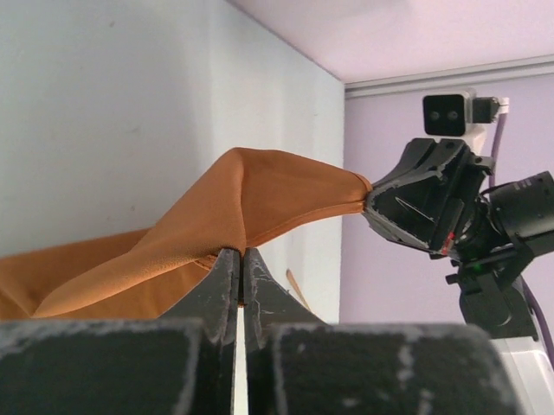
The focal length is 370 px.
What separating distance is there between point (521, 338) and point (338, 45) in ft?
1.521

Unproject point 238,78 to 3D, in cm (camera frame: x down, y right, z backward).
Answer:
(-16.5, -5.0, -47.3)

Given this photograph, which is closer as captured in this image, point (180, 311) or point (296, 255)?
point (180, 311)

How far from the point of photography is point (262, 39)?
1.702ft

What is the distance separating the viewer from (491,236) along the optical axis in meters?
0.389

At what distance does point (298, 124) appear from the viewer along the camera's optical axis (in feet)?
2.070

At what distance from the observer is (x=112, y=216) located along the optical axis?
12.43 inches

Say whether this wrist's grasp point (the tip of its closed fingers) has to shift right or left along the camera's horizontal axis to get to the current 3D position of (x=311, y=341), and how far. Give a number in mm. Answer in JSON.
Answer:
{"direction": "right", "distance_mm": 17}

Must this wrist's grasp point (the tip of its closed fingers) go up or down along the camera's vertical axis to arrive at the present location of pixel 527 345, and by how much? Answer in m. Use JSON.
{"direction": "down", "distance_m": 0.116}

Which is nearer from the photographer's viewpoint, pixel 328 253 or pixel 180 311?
pixel 180 311

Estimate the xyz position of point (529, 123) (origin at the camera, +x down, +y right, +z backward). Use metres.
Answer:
(-0.153, 0.454, -0.705)

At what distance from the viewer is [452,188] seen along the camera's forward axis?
0.335 m

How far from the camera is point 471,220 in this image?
14.06 inches

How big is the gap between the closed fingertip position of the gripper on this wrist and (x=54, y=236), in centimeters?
19.8

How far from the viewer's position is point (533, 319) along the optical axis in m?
0.383

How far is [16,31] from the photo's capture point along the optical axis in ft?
0.786

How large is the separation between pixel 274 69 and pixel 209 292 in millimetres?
512

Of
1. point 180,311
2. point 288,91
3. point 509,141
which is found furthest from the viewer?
point 509,141

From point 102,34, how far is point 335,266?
65.1cm

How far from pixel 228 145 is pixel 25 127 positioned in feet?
0.798

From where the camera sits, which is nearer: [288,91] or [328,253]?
[288,91]

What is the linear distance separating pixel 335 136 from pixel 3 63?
63.1 centimetres

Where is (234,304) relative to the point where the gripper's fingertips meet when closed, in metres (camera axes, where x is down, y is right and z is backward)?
(0.004, 0.004, 0.064)

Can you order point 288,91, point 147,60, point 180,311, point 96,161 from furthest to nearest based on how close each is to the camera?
point 288,91, point 147,60, point 96,161, point 180,311

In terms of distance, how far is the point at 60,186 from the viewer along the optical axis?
0.891 ft

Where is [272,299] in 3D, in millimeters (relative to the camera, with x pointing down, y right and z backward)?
(22, -1, -88)

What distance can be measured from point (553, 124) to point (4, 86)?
809 mm
